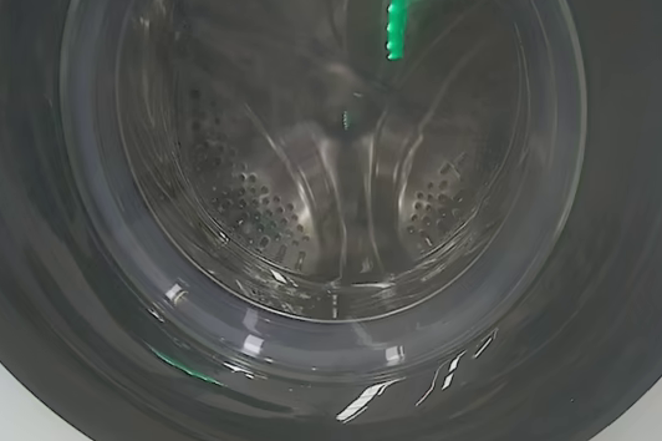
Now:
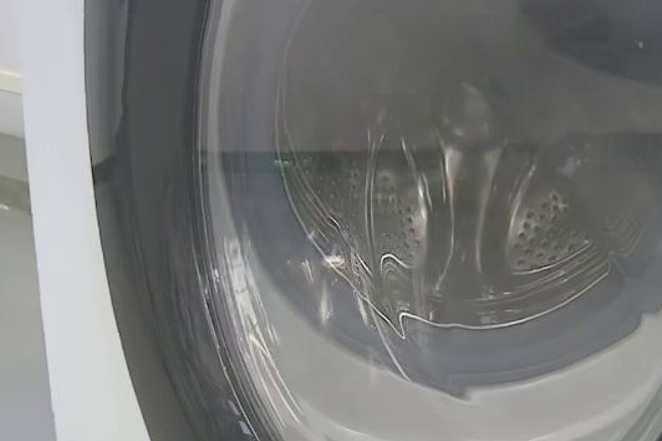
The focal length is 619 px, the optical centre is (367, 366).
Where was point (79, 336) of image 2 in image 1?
out of view
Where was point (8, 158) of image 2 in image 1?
out of view
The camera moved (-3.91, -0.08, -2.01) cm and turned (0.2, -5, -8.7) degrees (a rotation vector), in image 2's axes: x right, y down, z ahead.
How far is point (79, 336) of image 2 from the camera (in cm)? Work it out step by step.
Same point in image 1: out of view, so can't triangulate
Depth by eye ≈ 47.2 cm
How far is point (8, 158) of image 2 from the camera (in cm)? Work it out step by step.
Same point in image 1: out of view, so can't triangulate
Depth by eye ≈ 117.9 cm
